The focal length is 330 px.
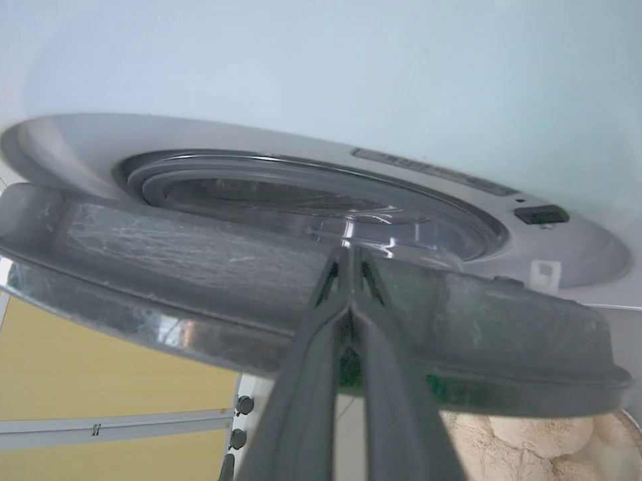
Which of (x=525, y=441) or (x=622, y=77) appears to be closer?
(x=622, y=77)

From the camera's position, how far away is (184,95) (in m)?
0.099

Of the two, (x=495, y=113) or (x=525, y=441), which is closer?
(x=495, y=113)

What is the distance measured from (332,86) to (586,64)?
54 millimetres

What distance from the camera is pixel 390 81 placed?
0.075m

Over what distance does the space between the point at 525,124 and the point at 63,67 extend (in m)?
0.127

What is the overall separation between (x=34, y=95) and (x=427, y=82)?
0.127m

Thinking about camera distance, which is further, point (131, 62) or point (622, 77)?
point (131, 62)

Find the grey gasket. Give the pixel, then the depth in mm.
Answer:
(292,174), 170 mm

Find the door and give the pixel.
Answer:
(184, 267)

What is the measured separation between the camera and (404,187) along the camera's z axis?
18.2cm

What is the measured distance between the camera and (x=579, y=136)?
0.259 ft

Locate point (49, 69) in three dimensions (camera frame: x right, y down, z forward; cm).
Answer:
(-7.9, -5.0, 9.6)

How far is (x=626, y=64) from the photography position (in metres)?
0.057

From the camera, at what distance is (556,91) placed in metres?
0.067

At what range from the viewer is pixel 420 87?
0.075 meters

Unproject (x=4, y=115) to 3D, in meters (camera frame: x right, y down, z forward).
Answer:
(-0.124, -0.049, 0.131)

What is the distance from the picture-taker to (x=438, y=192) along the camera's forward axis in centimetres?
18.4

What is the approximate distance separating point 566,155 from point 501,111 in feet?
0.095
